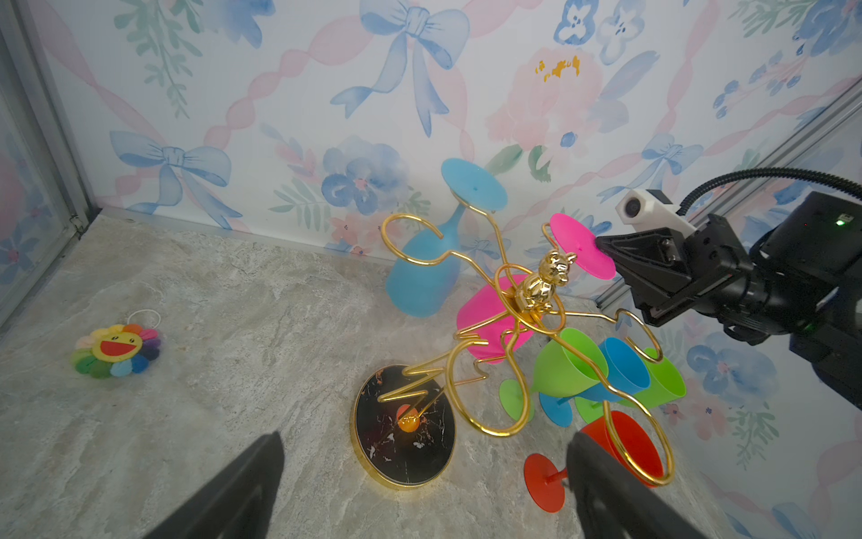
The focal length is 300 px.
For the fingertips to be even with the rainbow flower toy seen at (117, 349), the arm must advance 21.2 cm.
The side-to-side move that centers the gripper on the rainbow flower toy seen at (117, 349) is 34.1 cm to the left.
